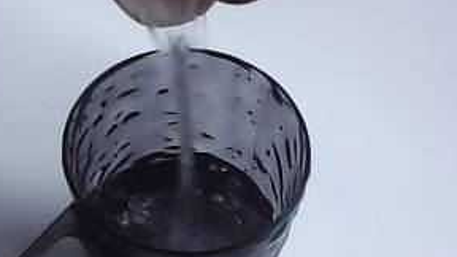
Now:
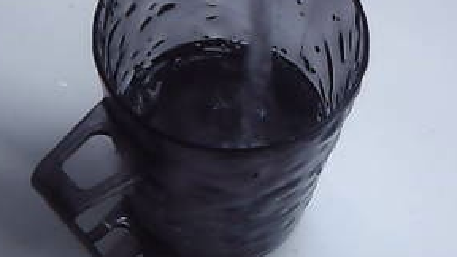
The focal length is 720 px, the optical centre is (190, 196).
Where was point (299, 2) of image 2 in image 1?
[250, 113]
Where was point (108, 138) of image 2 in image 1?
[76, 240]
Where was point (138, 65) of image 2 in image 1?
[105, 166]
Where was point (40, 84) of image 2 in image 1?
[13, 179]
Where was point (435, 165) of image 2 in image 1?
[383, 254]
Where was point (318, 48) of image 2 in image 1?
[268, 152]
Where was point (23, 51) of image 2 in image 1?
out of view
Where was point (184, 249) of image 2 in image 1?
out of view
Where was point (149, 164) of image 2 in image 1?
out of view
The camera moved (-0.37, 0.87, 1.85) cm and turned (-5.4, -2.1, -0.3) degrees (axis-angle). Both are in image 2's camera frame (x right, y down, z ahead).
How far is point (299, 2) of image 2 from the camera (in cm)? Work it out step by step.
In image 1: (250, 113)
Lens distortion: small
Corrected for the turn = (250, 113) rotated by (5.4, 2.1, 0.3) degrees = (278, 43)
Disparity in y = 43 − 2 = 41 px
Pixels from centre = 43 − 196 = -153 px
Depth = (focal length × move down − pixels from centre × move ahead) ÷ disparity = (720 × 0.87 − (-153) × 1.85) ÷ 41 = (626.4 − (-283.05)) ÷ 41 = 909.45 ÷ 41 = 22.2 cm
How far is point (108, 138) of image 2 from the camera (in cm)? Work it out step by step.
In image 1: (76, 240)
Lens distortion: small
Corrected for the turn = (76, 240) rotated by (5.4, 2.1, 0.3) degrees = (103, 171)
Disparity in y = 171 − 138 = 33 px
Pixels from centre = 171 − 196 = -25 px
Depth = (focal length × move down − pixels from centre × move ahead) ÷ disparity = (720 × 0.87 − (-25) × 1.85) ÷ 33 = (626.4 − (-46.25)) ÷ 33 = 672.65 ÷ 33 = 20.4 cm
